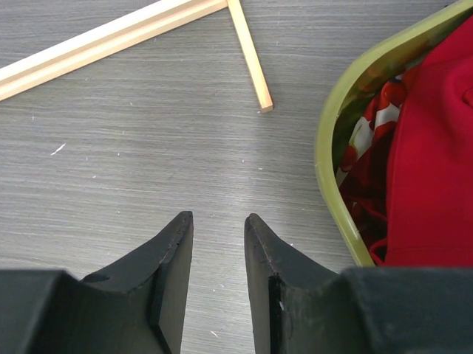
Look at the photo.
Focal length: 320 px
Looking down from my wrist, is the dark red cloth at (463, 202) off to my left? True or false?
False.
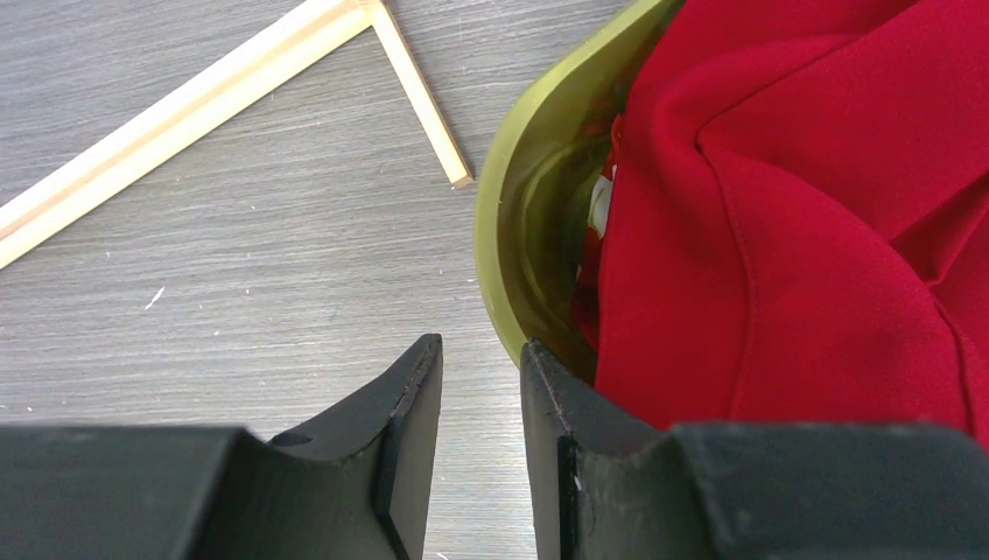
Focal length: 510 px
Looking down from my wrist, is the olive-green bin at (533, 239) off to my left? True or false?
False.
